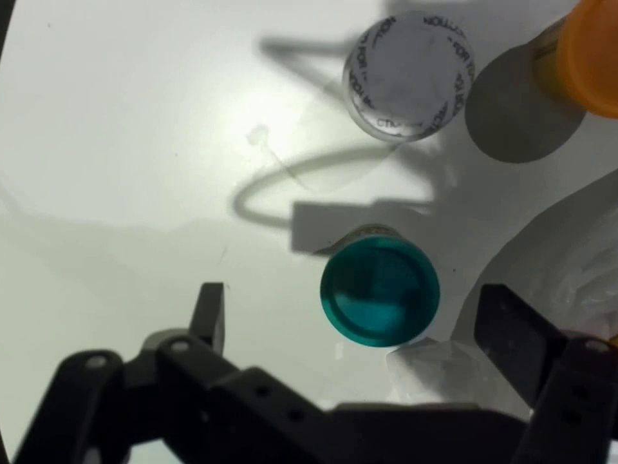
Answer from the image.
1. Would a 30 millimeters slot accommodate the teal lid widthwise? Answer yes or no.
No
2. the depth at the teal lid?
209 millimeters
